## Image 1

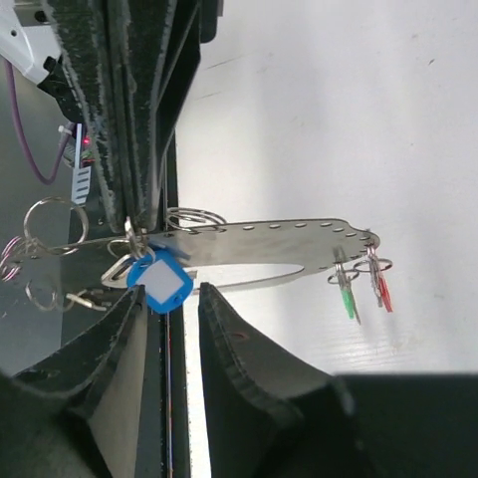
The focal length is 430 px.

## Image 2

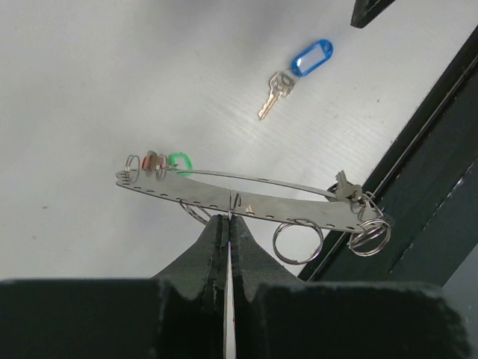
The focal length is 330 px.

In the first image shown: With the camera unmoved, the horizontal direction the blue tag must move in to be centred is right.
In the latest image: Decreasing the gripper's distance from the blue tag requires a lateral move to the right.
